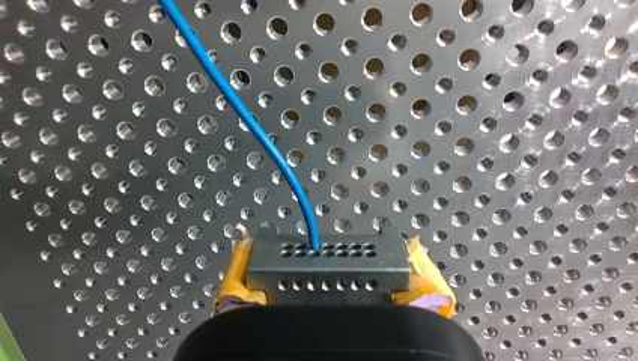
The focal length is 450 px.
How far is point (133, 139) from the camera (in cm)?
22.2
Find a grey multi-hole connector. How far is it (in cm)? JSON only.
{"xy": [348, 274], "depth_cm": 12.2}
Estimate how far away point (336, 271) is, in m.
0.122
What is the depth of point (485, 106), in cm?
20.5
